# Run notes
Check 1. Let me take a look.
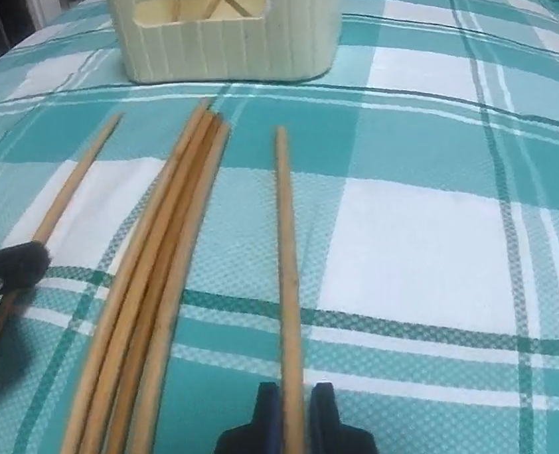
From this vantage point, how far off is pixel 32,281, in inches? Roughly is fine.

6 in

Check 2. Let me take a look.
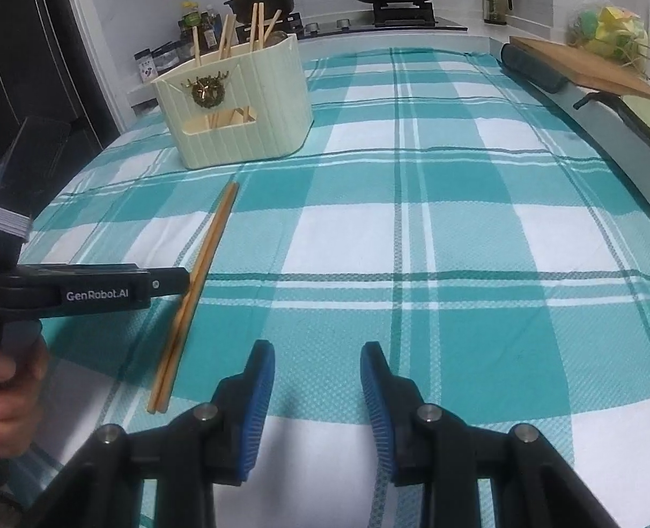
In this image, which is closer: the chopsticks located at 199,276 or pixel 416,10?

The chopsticks located at 199,276

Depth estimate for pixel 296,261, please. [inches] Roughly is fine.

9 in

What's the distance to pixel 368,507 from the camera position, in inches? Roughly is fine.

5 in

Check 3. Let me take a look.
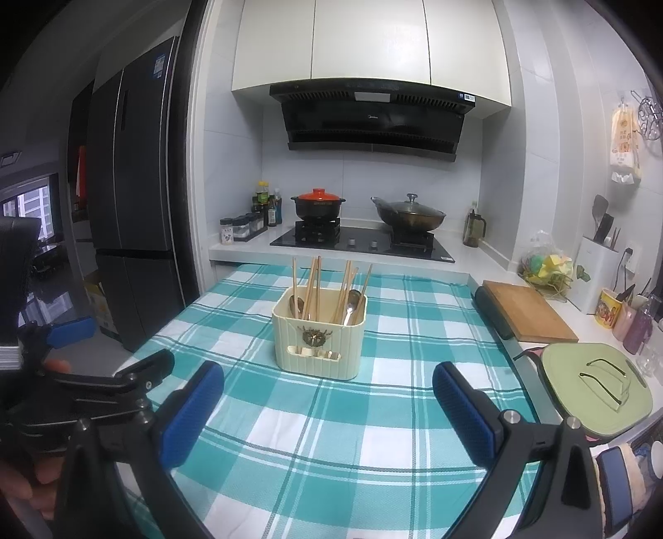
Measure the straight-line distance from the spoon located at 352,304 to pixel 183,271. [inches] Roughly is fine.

32 in

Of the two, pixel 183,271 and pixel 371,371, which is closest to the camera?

Pixel 371,371

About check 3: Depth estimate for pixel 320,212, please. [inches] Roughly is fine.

43 in

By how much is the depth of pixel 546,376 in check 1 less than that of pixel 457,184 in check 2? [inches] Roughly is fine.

6 in

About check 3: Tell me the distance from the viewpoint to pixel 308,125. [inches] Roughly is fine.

42 in

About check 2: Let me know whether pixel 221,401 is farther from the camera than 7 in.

Nope

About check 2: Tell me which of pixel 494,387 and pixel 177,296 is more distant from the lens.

Pixel 177,296

